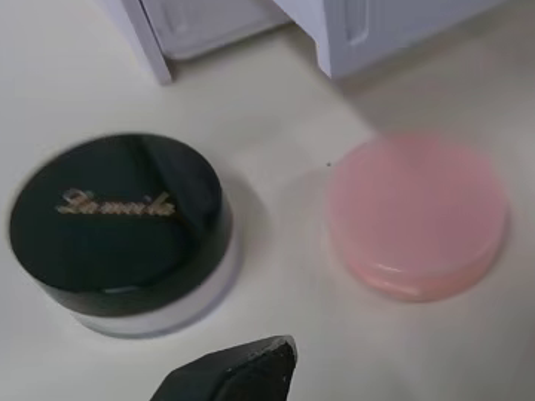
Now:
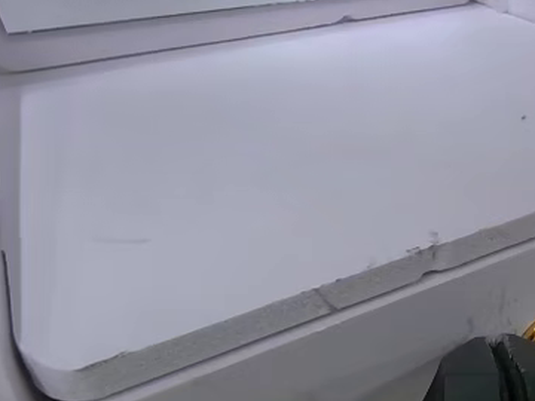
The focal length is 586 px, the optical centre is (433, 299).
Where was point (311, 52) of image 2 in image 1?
out of view
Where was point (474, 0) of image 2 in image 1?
out of view
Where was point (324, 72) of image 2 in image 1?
out of view
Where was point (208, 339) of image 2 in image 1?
out of view
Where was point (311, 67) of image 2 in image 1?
out of view
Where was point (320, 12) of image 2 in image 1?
out of view
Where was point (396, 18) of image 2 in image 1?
out of view
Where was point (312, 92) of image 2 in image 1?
out of view
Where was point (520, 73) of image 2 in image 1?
out of view
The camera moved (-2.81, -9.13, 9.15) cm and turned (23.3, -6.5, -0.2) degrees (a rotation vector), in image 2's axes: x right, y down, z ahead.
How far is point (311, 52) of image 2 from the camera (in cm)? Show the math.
Same point in image 1: out of view, so can't triangulate
Estimated depth ≈ 16.8 cm
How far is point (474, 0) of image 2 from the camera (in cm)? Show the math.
Same point in image 1: out of view, so can't triangulate
Estimated depth ≈ 20.3 cm
